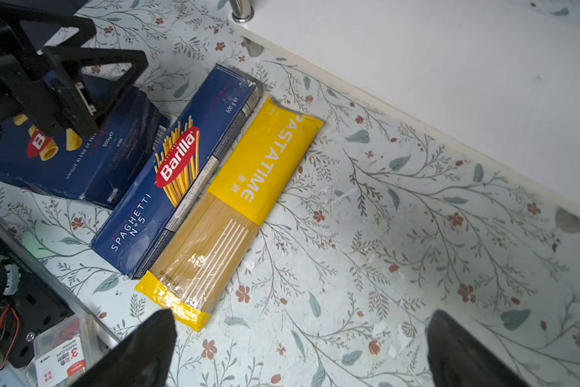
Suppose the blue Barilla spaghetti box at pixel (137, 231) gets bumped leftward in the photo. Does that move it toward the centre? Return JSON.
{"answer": "no"}

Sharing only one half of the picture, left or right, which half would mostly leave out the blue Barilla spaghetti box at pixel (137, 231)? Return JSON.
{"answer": "right"}

